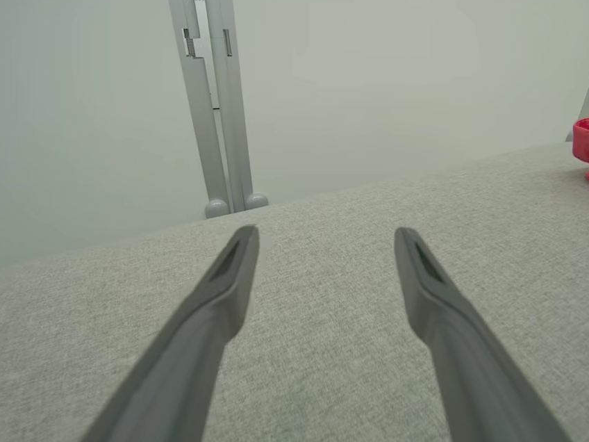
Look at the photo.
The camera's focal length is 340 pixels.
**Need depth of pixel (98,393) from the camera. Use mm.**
148 mm

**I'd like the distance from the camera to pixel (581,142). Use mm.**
308 mm

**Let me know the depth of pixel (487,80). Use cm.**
69.2 cm

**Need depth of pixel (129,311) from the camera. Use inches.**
7.5 in

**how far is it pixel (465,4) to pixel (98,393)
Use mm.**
755 mm

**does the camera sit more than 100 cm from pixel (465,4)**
No

